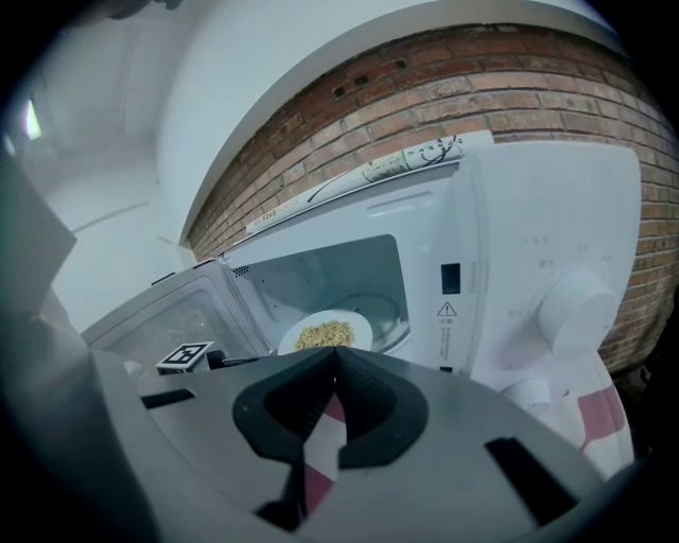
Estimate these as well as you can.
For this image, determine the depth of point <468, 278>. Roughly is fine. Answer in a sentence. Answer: Its depth is about 8 centimeters.
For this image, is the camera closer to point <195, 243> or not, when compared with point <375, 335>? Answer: Nope
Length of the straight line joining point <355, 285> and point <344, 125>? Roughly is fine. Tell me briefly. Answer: approx 47 centimeters
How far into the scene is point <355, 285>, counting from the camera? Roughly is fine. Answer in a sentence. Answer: The camera is 43 centimeters from point <355, 285>.
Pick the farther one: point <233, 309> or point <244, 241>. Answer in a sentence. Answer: Point <233, 309> is further away.
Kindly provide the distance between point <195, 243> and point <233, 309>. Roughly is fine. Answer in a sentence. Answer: It's about 190 centimeters.
